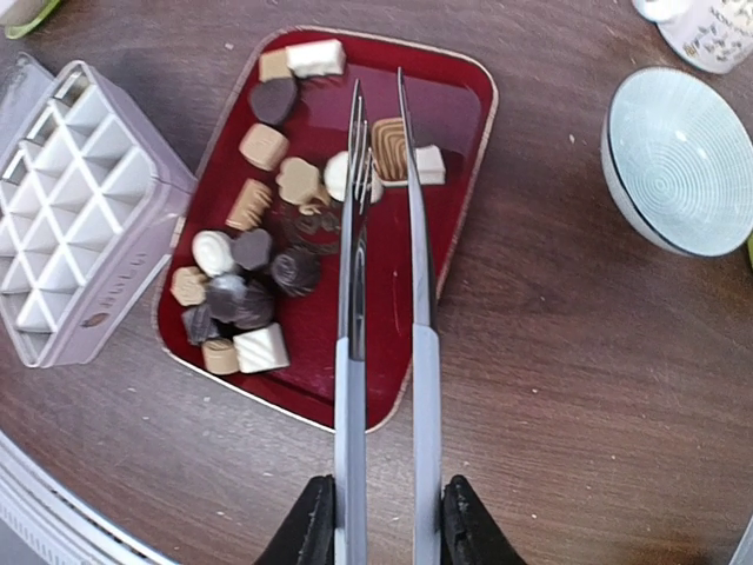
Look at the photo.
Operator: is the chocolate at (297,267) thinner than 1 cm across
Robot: No
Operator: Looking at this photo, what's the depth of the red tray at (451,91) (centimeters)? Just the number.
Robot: 24.0
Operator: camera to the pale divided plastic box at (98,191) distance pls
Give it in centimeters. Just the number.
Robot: 21.1
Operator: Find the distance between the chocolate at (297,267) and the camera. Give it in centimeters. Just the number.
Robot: 22.3
